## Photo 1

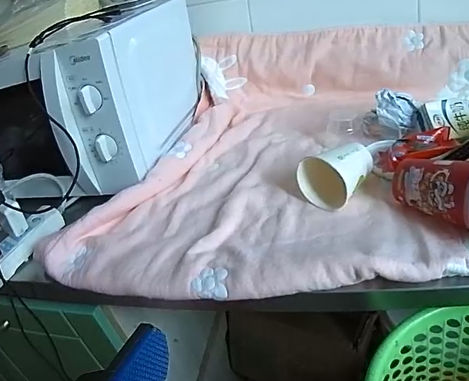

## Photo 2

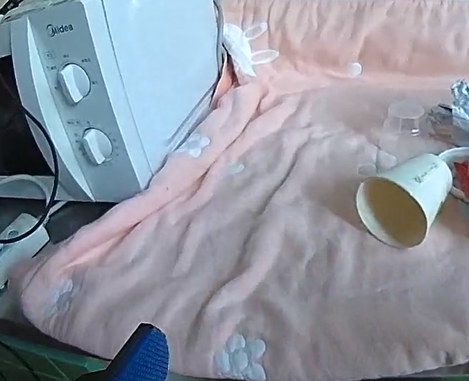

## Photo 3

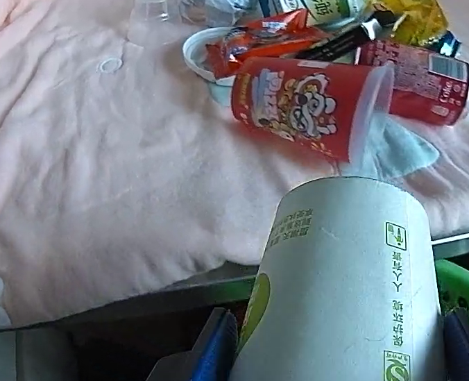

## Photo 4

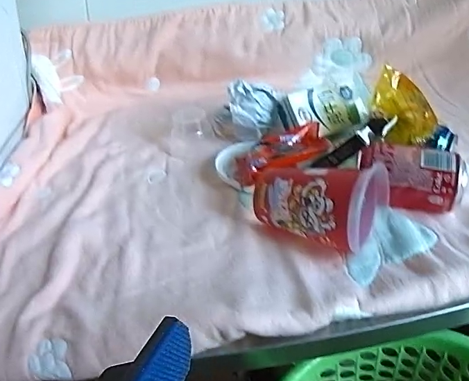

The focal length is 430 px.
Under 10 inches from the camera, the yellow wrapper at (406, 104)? no
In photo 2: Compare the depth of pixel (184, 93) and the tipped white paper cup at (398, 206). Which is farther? pixel (184, 93)
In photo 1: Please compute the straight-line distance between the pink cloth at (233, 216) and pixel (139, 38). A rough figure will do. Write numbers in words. twelve inches
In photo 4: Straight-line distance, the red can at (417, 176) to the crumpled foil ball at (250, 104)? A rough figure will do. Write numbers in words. nine inches
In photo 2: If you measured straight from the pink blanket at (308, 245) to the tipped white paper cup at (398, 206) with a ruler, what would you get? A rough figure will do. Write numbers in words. four inches
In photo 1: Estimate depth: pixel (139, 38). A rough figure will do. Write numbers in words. twenty-three inches
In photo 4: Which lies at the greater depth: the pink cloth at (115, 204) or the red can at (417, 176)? the pink cloth
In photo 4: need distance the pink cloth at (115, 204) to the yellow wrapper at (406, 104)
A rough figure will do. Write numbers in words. fourteen inches
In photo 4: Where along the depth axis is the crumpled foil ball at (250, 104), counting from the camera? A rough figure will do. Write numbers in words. twenty-one inches
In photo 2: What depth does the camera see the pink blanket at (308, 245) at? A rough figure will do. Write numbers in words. fifteen inches
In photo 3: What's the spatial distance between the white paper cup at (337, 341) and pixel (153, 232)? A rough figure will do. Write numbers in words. eight inches
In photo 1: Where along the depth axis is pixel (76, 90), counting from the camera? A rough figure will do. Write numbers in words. twenty-two inches
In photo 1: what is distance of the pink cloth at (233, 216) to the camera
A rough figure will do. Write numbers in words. twenty-one inches
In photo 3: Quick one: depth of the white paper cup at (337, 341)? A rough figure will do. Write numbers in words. four inches
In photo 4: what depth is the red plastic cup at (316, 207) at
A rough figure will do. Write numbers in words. fourteen inches
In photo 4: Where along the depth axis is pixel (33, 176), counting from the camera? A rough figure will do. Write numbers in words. twenty-one inches
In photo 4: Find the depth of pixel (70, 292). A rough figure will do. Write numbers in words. fifteen inches
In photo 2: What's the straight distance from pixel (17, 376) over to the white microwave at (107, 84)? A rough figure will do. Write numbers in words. sixteen inches
